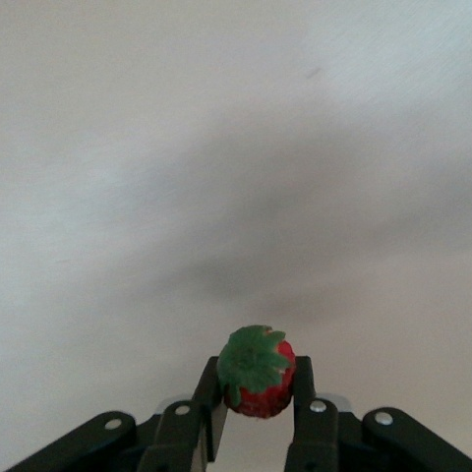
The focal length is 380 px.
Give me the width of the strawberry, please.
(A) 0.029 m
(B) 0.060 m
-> A
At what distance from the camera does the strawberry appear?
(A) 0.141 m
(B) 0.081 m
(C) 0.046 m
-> A
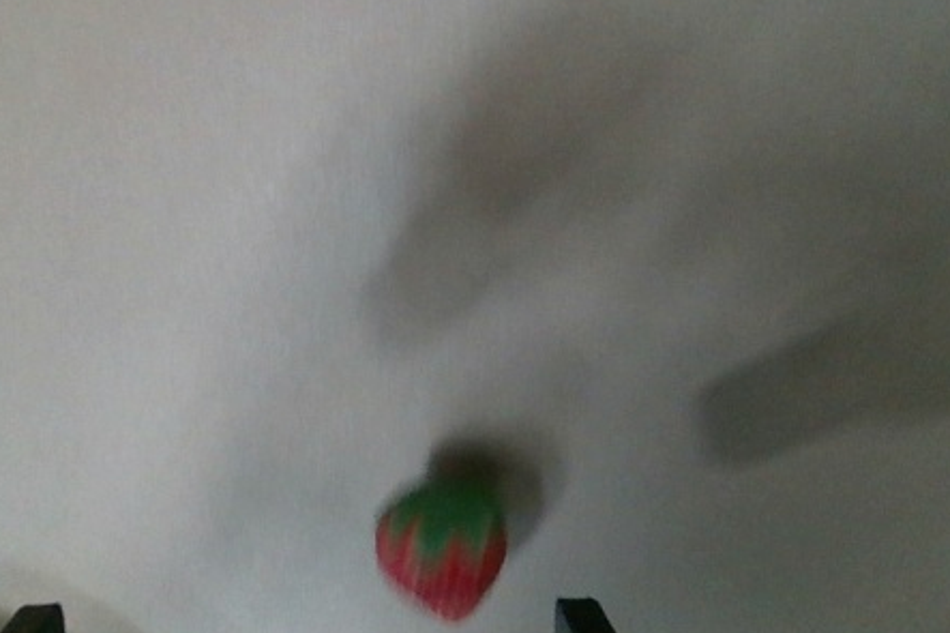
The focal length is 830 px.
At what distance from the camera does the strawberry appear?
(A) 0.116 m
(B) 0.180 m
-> B
